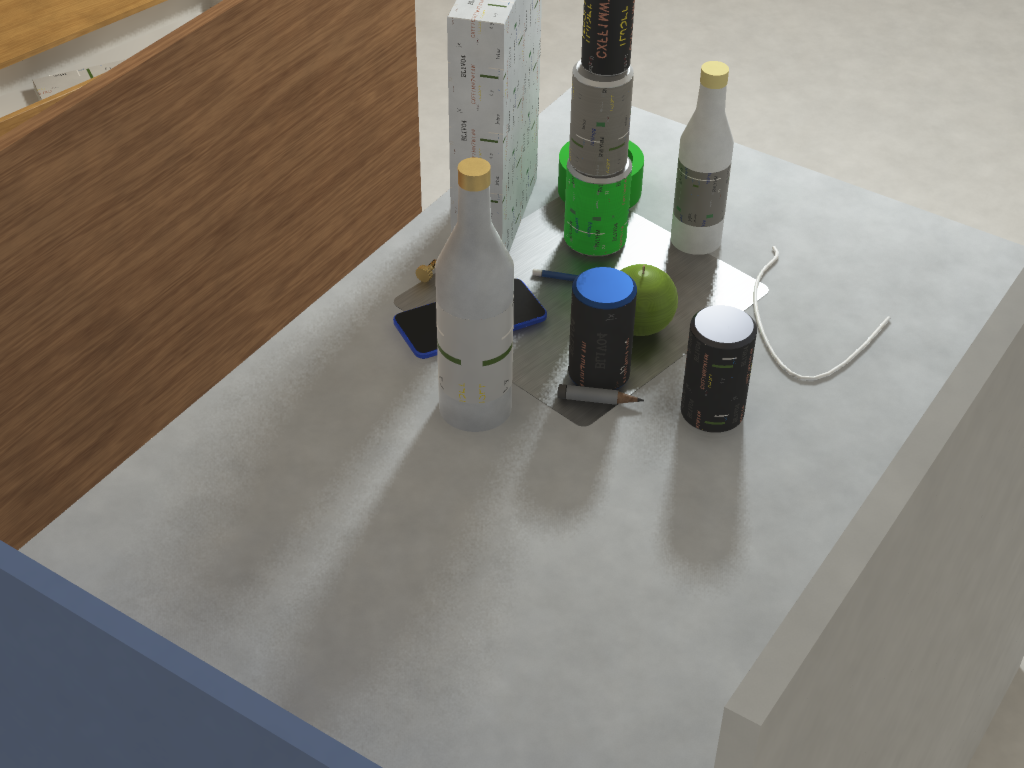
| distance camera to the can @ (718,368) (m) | 1.55 |
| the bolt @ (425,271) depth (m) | 1.78 |
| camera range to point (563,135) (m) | 2.01 |
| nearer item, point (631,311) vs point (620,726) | point (620,726) |
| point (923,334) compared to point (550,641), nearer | point (550,641) |
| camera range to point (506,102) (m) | 1.67 |
